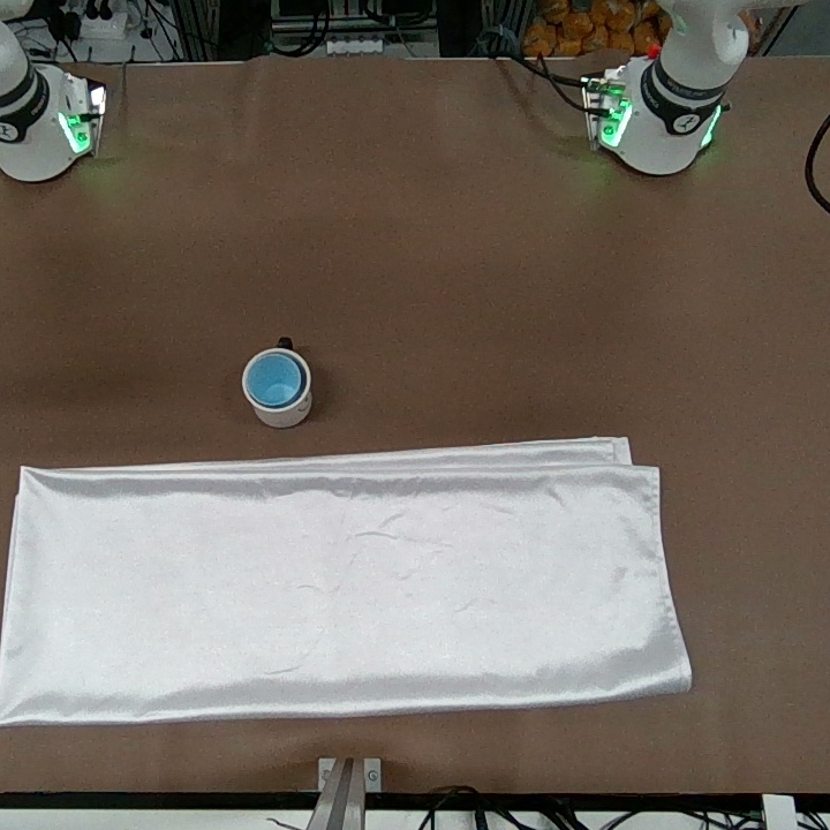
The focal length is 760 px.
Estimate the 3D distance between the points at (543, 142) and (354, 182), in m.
0.33
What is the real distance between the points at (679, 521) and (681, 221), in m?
0.49
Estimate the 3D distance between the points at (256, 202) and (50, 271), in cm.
35.2
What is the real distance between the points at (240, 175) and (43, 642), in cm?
78.1
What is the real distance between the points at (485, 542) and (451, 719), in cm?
23.6
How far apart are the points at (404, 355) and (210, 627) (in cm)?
48.4
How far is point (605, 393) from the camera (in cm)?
112.9
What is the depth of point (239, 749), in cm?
97.3
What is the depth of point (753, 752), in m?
0.96
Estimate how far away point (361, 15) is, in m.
2.08
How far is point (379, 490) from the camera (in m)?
1.07
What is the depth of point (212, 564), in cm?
104.9
